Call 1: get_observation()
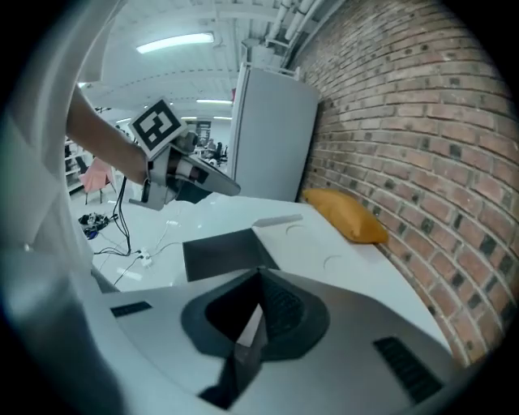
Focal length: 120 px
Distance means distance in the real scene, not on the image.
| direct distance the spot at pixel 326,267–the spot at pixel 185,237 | 34 cm |
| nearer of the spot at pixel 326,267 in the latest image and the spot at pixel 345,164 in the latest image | the spot at pixel 326,267 in the latest image |
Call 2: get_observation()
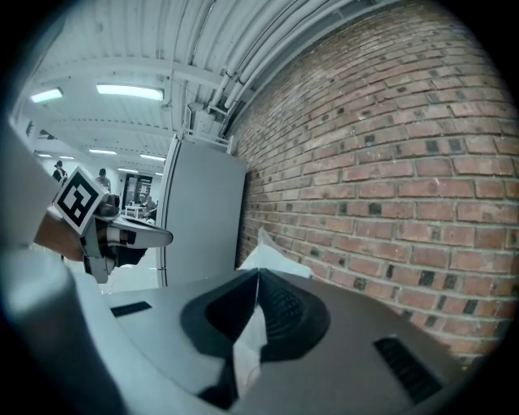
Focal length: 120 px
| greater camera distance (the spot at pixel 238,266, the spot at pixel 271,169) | the spot at pixel 238,266 |
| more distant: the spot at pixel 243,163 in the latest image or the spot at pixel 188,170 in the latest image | the spot at pixel 243,163 in the latest image |
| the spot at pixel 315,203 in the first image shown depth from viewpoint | 55 cm |
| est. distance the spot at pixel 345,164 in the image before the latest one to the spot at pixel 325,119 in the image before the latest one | 43 cm |
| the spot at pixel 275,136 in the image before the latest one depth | 73 cm |
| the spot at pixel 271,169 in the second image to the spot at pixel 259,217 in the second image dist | 33 cm |
